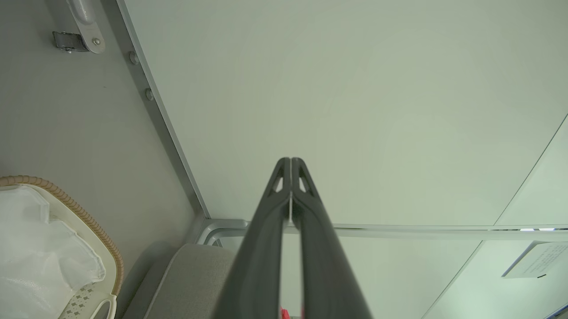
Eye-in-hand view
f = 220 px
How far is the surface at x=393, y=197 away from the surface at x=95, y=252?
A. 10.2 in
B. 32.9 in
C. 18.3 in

B

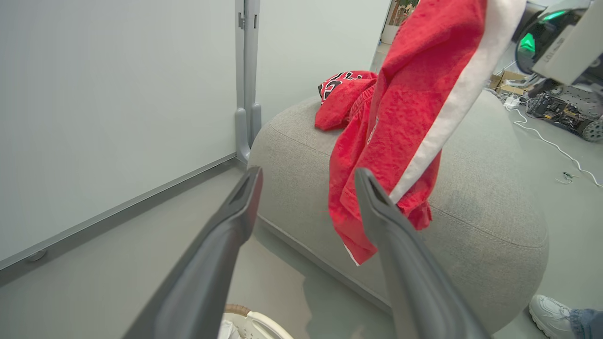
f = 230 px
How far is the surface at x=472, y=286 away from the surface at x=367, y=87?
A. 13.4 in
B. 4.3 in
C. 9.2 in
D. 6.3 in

A

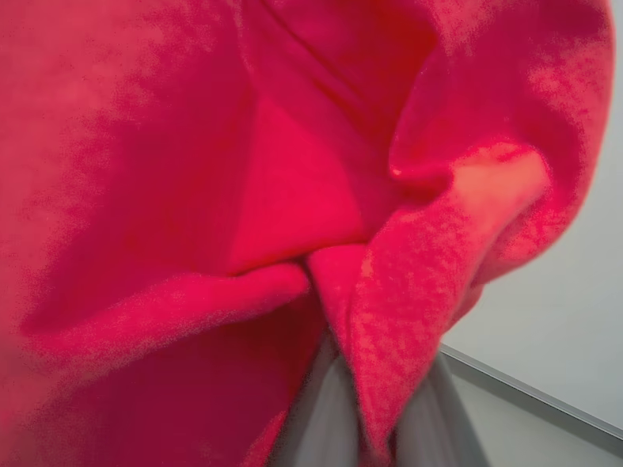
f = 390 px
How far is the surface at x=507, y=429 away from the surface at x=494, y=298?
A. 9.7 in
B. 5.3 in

A

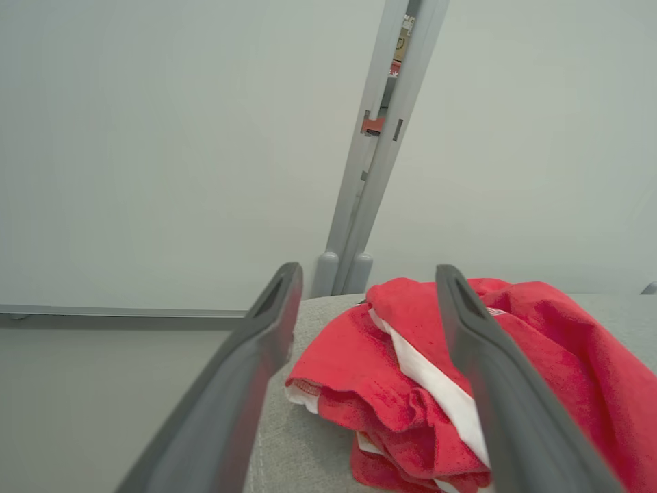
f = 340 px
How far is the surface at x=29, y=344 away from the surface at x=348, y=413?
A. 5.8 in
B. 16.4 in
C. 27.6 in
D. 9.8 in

C

